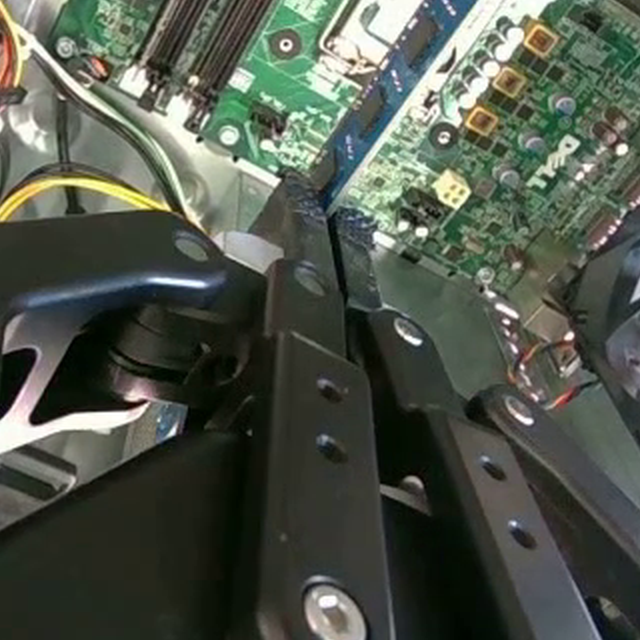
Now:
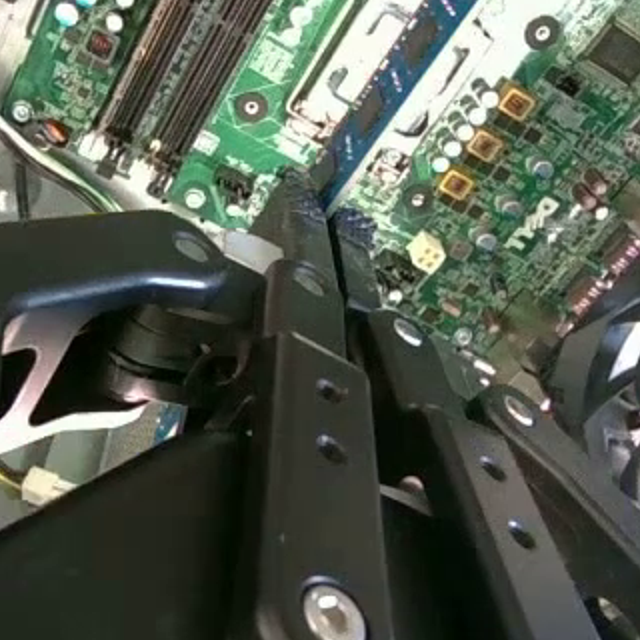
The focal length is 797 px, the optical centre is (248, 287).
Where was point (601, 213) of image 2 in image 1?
[621, 149]
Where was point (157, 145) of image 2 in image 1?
[194, 80]
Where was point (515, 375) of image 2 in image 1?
[536, 310]
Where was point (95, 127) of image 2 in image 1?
[136, 61]
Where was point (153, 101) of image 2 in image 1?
[191, 38]
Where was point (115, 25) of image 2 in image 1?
out of view
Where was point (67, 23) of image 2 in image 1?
out of view
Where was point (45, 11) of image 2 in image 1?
out of view
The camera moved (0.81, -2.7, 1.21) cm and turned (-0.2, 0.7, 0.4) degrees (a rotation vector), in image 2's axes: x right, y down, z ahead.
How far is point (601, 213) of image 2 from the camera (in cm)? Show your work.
Same point in image 1: (621, 149)
Lens distortion: small
Without the rotation = (621, 149) rotated by (0.2, -0.7, -0.4) degrees = (608, 144)
Disparity in y = 144 - 213 = -69 px
Pixels from centre = 144 - 287 = -143 px
Depth = (focal length * move down - pixels from centre * move ahead) / disparity = (797 * (-2.7) - (-143) * 1.21) / (-69) = (-2151.9 - (-173.03)) / (-69) = -1978.87 / (-69) = 28.7 cm
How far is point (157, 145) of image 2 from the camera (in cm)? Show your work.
Same point in image 1: (194, 80)
Lens distortion: small
Without the rotation = (194, 80) rotated by (0.2, -0.7, -0.4) degrees = (183, 77)
Disparity in y = 77 - 145 = -68 px
Pixels from centre = 77 - 287 = -210 px
Depth = (focal length * move down - pixels from centre * move ahead) / disparity = (797 * (-2.7) - (-210) * 1.21) / (-68) = (-2151.9 - (-254.1)) / (-68) = -1897.8 / (-68) = 27.9 cm
